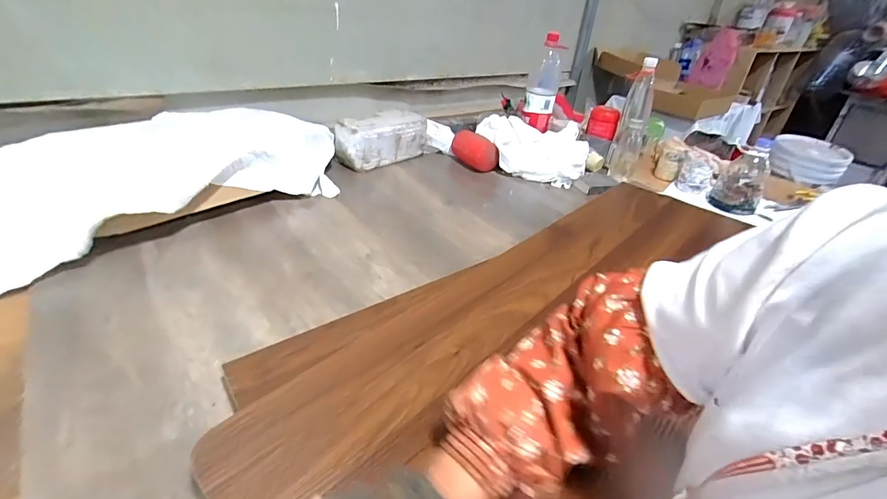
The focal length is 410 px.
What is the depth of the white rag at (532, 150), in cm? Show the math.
Endpoints: (475, 132), (588, 144)
Real span ~ 30.8 cm
Span in pixels = sqrt((588 - 475)**2 + (144 - 132)**2) = 114 px
Distance from the camera = focal length * real span / span in pixels = 410 * 30.8 / 114 = 110.8 cm
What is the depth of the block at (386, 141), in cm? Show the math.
Endpoints: (335, 148), (426, 132)
Real span ~ 23.9 cm
Span in pixels = sqrt((426 - 335)**2 + (148 - 132)**2) = 92 px
Distance from the camera = focal length * real span / span in pixels = 410 * 23.9 / 92 = 106.5 cm
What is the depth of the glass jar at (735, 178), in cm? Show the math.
Endpoints: (759, 148), (725, 212)
Real span ~ 17.1 cm
Span in pixels = sqrt((759 - 725)**2 + (212 - 148)**2) = 72 px
Distance from the camera = focal length * real span / span in pixels = 410 * 17.1 / 72 = 97.4 cm
